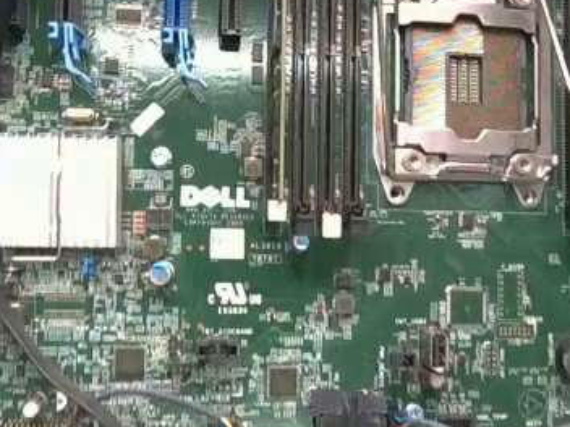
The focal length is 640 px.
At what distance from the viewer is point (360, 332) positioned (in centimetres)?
25.1

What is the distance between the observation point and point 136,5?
25.0 cm

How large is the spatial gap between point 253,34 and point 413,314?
5.05 inches

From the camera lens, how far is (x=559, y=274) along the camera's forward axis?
0.259m

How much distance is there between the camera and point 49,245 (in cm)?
23.6

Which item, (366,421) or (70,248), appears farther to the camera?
(70,248)

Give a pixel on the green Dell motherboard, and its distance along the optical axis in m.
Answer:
(279, 309), 0.248 m

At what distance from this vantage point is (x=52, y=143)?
0.782 feet

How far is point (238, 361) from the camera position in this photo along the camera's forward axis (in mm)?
246

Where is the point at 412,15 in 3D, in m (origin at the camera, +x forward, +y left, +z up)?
(0.254, -0.051, 0.079)

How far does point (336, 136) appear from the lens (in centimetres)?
25.2

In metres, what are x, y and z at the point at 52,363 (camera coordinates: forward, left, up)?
(0.237, 0.086, -0.055)

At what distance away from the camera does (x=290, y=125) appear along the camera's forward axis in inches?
9.86

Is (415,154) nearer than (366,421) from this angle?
No

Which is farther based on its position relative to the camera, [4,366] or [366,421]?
[4,366]

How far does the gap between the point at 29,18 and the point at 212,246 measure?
0.112 meters

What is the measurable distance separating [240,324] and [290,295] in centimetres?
2.2

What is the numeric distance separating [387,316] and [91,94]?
0.144 meters
